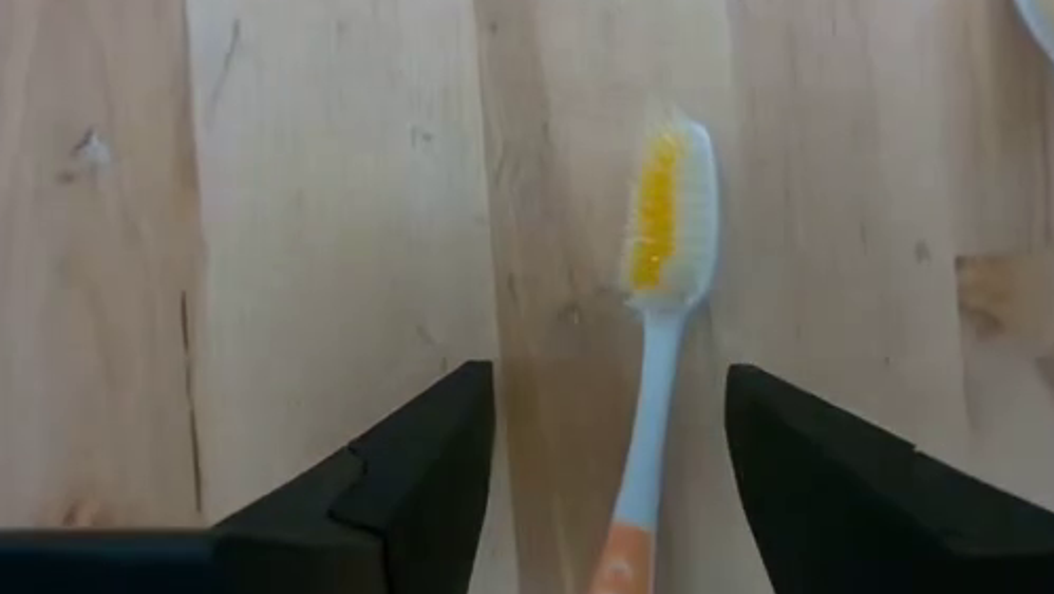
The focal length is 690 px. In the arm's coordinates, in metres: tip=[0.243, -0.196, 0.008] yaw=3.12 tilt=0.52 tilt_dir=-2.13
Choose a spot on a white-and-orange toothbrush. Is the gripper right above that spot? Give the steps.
White-and-orange toothbrush: pixel (651, 341)
Going straight down, the gripper lands at: (597, 387)
Gap right in the image: about 0.010 m
Gap up in the image: about 0.007 m
Image right, in the arm's axes = (cos(yaw), sin(yaw)) = (cos(3.12), sin(3.12)) = (-1.000, 0.022)
Image up, in the arm's axes = (-sin(yaw), cos(yaw)) = (-0.022, -1.000)
Move = gap right * image right + gap up * image up = 0.010 * (-1.000, 0.022) + 0.007 * (-0.022, -1.000) = (-0.010, -0.007) m
Target = tip + move = (0.243, -0.196) + (-0.010, -0.007) = (0.233, -0.203) m
Distance to move = sqrt((-0.010)^2 + (-0.007)^2) = 0.012 m
Lined up (within 0.02 m)? 0.012 < 0.02, so yes
